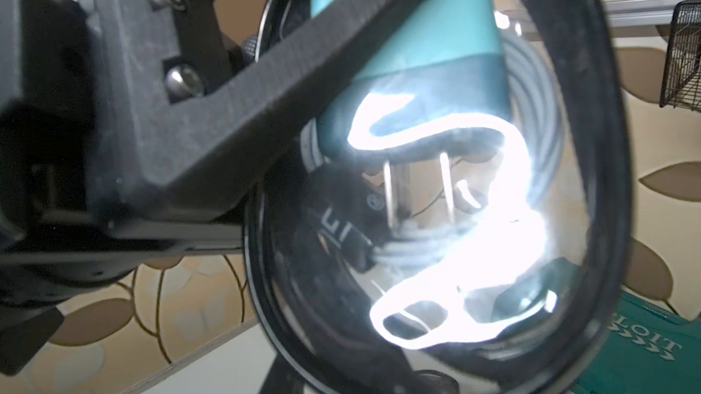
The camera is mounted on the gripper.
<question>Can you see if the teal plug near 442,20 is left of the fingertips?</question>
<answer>no</answer>
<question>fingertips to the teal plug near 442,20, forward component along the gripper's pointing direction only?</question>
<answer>Estimated 14 millimetres.</answer>
